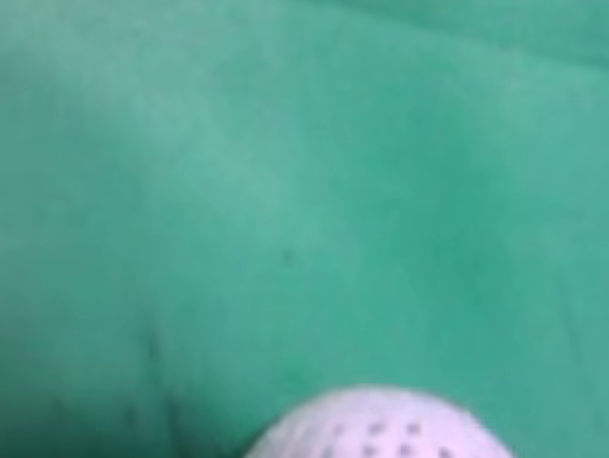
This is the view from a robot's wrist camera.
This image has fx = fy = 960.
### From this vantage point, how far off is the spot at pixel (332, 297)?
13.3 cm.

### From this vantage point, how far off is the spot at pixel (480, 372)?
13.1 cm.

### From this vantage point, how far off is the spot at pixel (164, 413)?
13.7 cm.

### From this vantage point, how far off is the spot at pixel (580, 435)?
13.0 cm.

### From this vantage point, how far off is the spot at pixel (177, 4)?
13.2 cm.

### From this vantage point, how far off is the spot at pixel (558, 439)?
13.0 cm.

